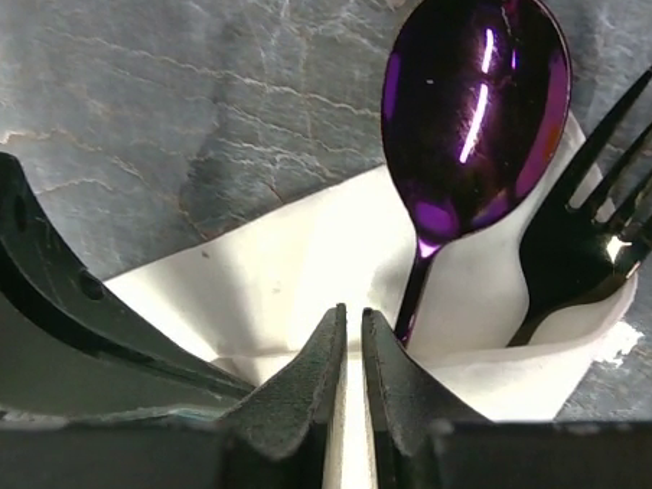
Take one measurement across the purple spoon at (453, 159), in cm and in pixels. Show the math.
True size ≈ 3.5 cm
Endpoints: (387, 164), (552, 153)
Size in pixels = √((552 - 387)² + (164 - 153)²) = 165 px
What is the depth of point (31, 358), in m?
0.110
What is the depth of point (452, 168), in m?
0.118
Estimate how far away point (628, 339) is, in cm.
13.0
